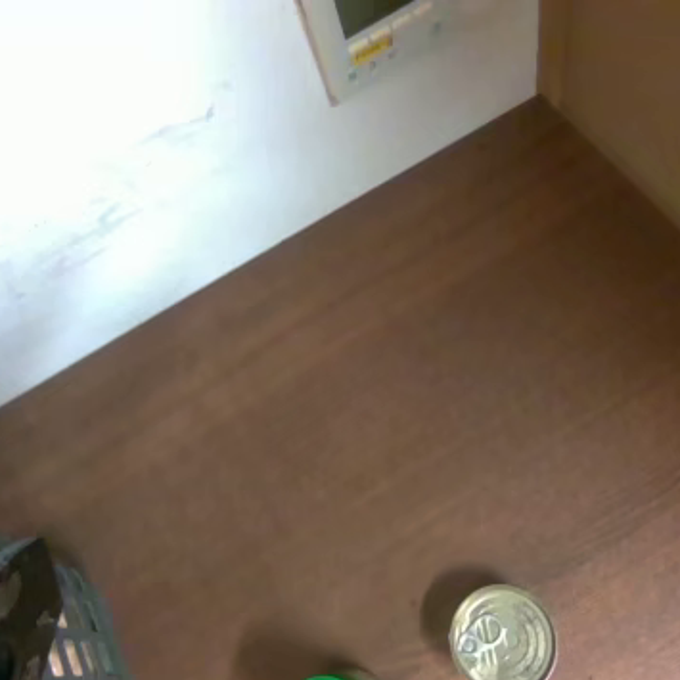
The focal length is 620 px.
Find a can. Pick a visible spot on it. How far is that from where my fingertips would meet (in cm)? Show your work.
Where the fingertips would meet: pixel (381, 571), depth ≈ 9.5 cm
Can: pixel (500, 633), depth ≈ 44.4 cm
Ahead = object depth - fingertip depth = 44.4 - 9.5 = 34.9 cm
Right of the fingertips ≈ 8.5 cm
Down from the fingertips ≈ 17.4 cm
Straight-line distance = √(ahead² + right² + down²) = √(34.9² + 8.5² + 17.4²) = 39.9 cm
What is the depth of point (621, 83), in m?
0.56
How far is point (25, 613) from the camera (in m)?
0.08
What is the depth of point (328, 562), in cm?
51.7
